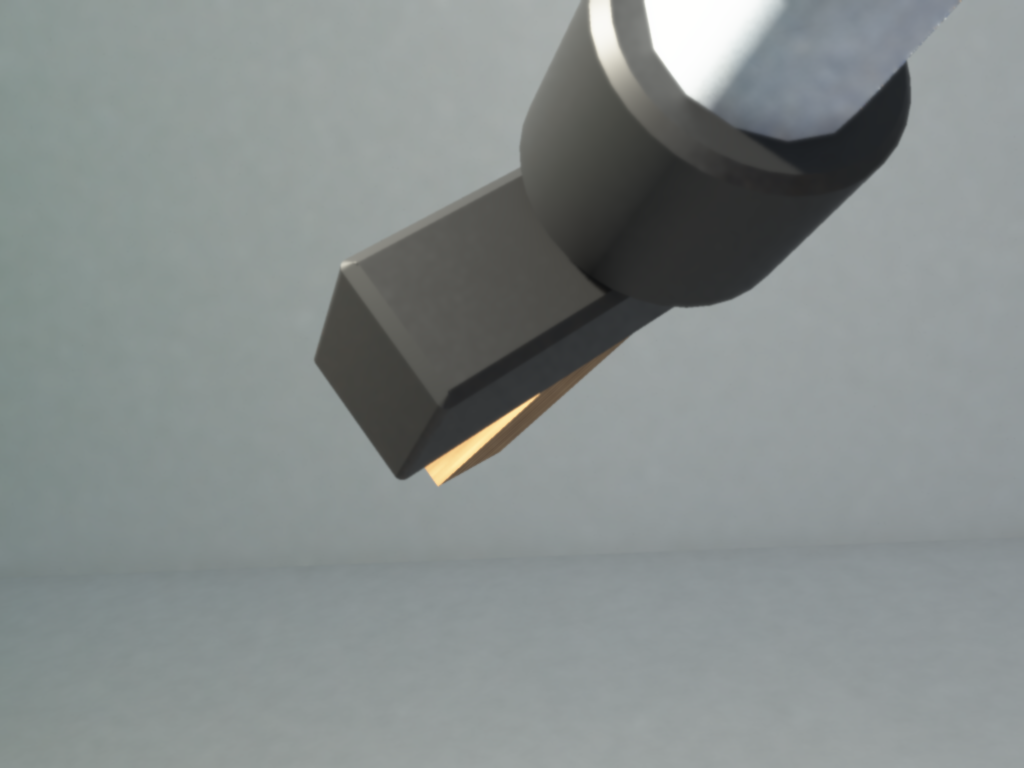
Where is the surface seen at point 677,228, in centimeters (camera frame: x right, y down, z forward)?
(3.3, -3.1, 23.2)

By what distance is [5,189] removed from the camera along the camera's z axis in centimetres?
315.5

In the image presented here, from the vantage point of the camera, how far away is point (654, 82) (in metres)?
0.216

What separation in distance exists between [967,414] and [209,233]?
2.032m

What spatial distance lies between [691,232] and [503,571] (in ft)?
9.672

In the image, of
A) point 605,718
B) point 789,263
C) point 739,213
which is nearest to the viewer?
point 739,213

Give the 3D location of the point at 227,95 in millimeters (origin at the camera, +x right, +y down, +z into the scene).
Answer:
(-738, -749, 2985)

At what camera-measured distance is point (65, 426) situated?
3.326m

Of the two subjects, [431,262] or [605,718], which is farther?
[605,718]

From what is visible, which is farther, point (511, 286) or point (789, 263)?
point (789, 263)

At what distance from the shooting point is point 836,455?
2.987 metres

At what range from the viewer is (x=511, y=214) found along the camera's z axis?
0.263m

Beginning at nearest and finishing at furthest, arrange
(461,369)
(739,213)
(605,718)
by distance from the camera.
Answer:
(739,213), (461,369), (605,718)

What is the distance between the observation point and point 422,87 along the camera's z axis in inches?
114.15

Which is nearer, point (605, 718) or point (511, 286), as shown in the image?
point (511, 286)

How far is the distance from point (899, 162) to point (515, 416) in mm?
2623

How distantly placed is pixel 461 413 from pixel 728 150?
8.4 centimetres

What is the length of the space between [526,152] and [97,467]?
3.327m

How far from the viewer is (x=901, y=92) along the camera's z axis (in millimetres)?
232

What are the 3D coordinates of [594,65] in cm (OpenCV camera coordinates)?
(1.6, -6.1, 22.0)

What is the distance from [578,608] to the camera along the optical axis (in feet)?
9.392

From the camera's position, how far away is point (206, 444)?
3.270 m

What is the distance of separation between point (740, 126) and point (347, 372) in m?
0.114
